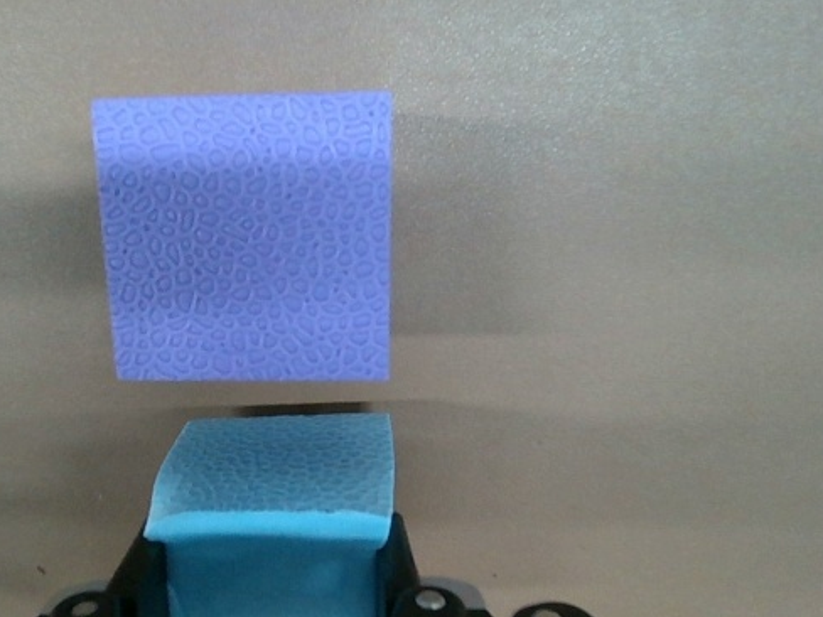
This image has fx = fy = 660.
in the picture, is the blue block seen at (268,498) down or up relative to the purple block seen at (250,238)?
down

In terms of width, is the purple block seen at (250,238) smaller than 3 cm?
No.

Left or right: in which direction does the purple block seen at (250,238) need to move to be horizontally centred, with the camera kept still?
right

